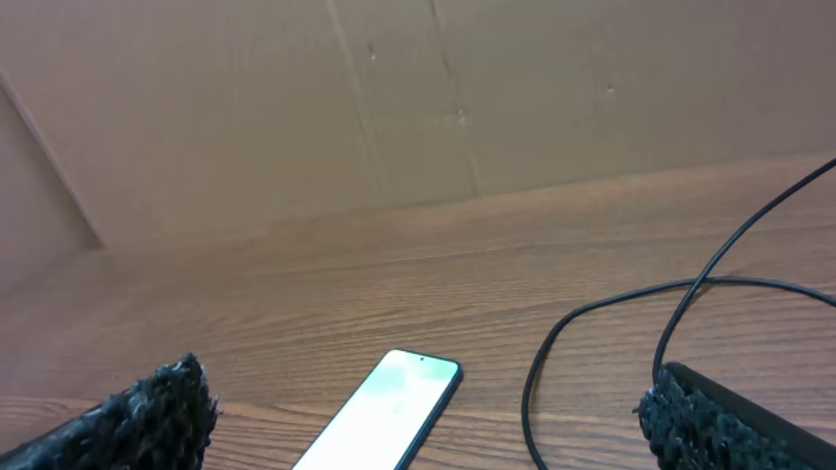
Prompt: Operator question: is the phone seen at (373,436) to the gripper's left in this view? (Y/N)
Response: Y

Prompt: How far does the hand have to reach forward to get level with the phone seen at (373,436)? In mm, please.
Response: Still 148 mm.

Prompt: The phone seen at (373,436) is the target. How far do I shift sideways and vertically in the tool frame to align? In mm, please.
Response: You'd move 46 mm left and 195 mm down.

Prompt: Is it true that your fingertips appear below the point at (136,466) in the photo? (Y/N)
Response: N.

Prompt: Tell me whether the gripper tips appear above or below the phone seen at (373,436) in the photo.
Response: The gripper tips appear above the phone seen at (373,436) in the photo.

